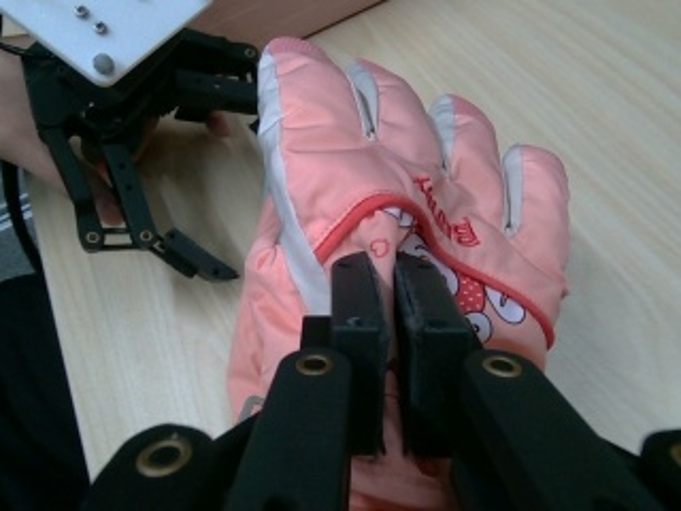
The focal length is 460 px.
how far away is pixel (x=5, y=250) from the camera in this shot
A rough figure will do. 0.93 metres
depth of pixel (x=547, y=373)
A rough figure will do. 0.20 metres
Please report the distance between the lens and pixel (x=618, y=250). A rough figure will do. 0.23 metres
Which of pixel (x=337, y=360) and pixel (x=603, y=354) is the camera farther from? Pixel (x=603, y=354)
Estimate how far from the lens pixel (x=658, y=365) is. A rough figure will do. 0.20 metres
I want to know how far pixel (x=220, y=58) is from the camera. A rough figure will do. 0.24 metres
